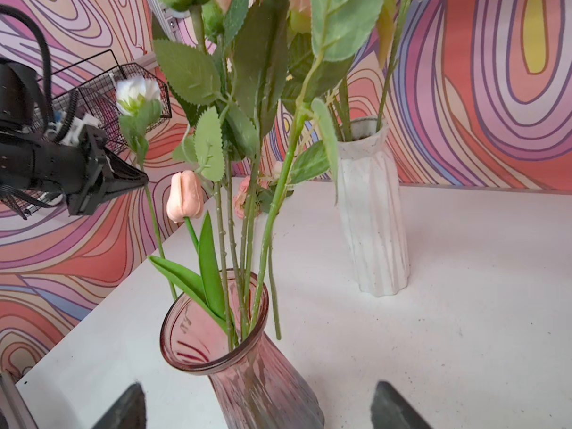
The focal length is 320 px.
(1) Should the pink flower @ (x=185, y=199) be moved right or left so that it lands in the horizontal middle of the photo?
Solution: right
(2) gripper needs to avoid the vase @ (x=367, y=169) — move left or right?
Solution: left
